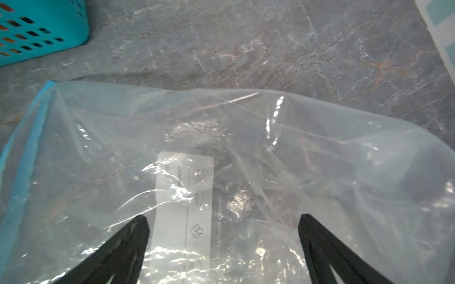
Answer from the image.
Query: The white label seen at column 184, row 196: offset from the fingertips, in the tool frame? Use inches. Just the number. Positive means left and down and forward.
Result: [+1.4, +1.2, +2.0]
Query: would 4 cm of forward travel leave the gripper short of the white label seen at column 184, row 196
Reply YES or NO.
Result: YES
